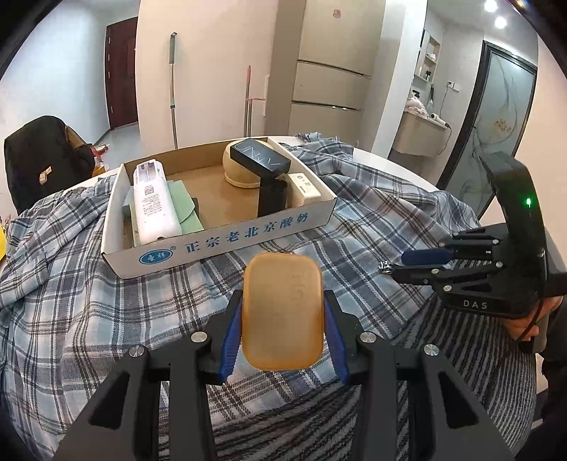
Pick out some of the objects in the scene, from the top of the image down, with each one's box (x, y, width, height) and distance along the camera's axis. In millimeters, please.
- black box: [230, 138, 61, 40], 230 mm
- white cardboard box tray: [101, 138, 236, 141], 252 mm
- beige round container: [223, 139, 48, 49], 276 mm
- white plastic bottle: [133, 160, 48, 84], 168 mm
- small cream box: [285, 173, 36, 35], 220 mm
- black box: [257, 178, 31, 39], 222 mm

